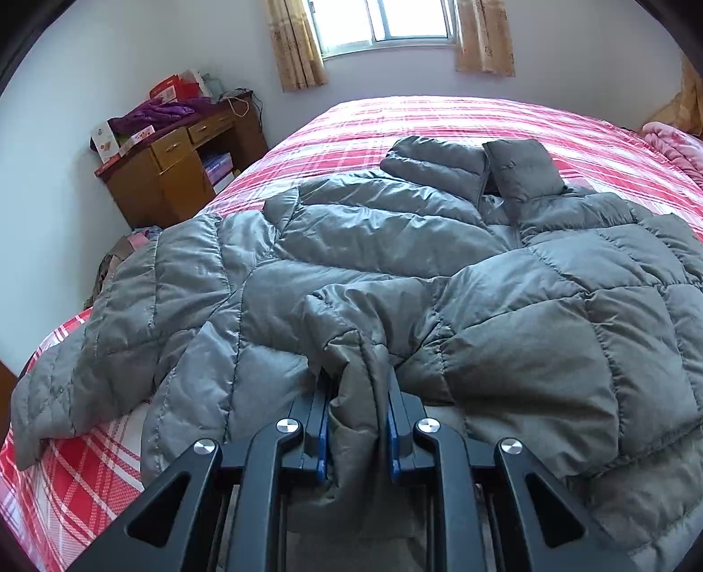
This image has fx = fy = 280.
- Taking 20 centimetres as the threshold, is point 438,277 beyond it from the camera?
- No
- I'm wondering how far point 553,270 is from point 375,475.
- 14.5 centimetres
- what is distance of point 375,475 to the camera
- 7.9 centimetres
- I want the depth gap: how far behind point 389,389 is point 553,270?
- 3.5 centimetres
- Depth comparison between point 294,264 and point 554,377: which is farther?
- Point 294,264
